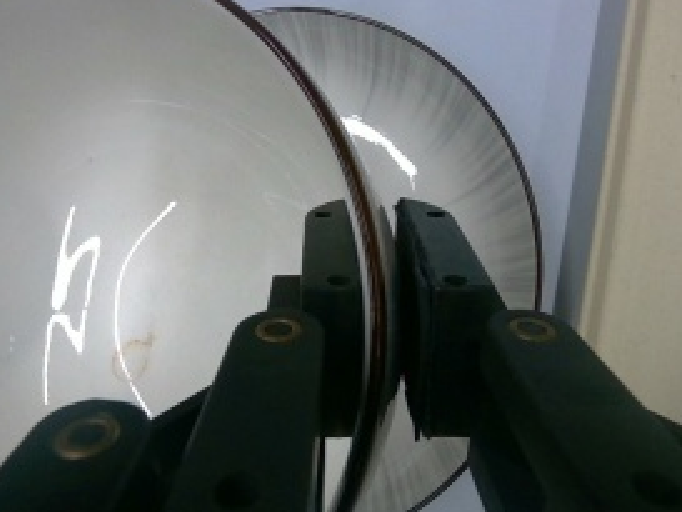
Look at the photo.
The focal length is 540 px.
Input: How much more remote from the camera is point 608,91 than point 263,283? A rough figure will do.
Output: 4cm
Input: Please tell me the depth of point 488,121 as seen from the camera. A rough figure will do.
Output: 17cm
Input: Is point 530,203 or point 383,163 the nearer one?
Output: point 530,203
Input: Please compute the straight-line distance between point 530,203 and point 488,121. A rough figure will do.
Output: 3cm
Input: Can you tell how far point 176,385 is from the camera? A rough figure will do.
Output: 14cm
